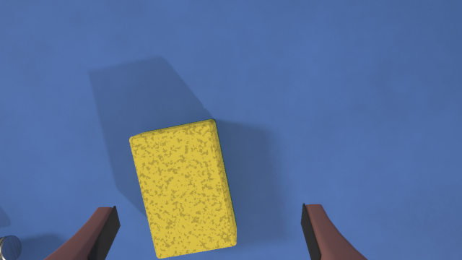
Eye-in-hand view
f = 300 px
What is the two-direction offset between the gripper axis and the spot at [381, 71]? right by 4.6 inches, then up by 0.9 inches
The sponge, left of the hand or right of it? left
fingertips to the sponge, forward component along the tool axis only? about 2.9 inches
aim check on the spot at [368, 152], tolerance 2 inches
Write 1 for yes and 0 for no. 0
Lateral shift needed to align the end effector with the spot at [4, 204]? left by 6.7 inches
Robot, how far forward along the approach axis is the spot at [381, 71] from your fingertips? about 4.9 inches
How much more must the gripper move forward for its fingers to be level with the spot at [4, 204]? about 3.8 inches
How much does the wrist need to advance for the fingertips to be even with the spot at [368, 152]? about 4.1 inches
